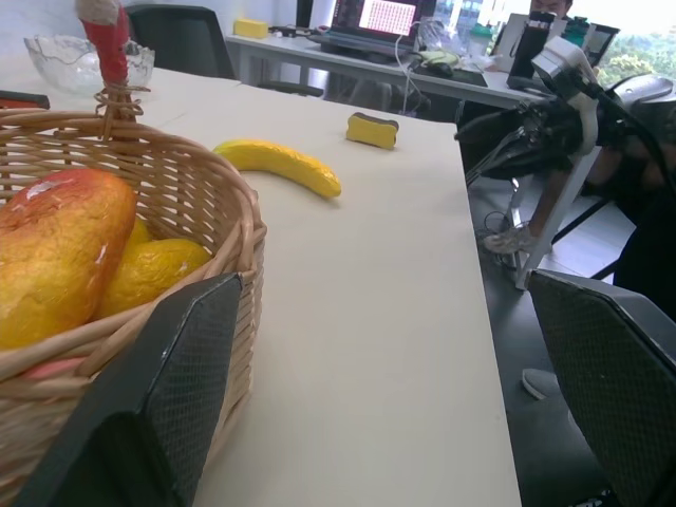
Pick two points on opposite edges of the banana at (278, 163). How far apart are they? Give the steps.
Physical size ≈ 13.1 cm
Edge pixels: (220, 144), (339, 183)
Apparent size = √((339 - 220)² + (183 - 144)²) = 125 px
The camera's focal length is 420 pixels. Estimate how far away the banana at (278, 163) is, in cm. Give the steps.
Distance from the camera = focal length × physical size / apparent size = 420 × 13.1 / 125 = 44.0 cm
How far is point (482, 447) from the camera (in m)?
0.222
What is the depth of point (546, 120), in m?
0.410
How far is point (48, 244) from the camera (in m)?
0.165
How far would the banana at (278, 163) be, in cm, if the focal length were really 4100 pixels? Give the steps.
Distance from the camera = focal length × physical size / apparent size = 4100 × 13.1 / 125 = 429.7 cm
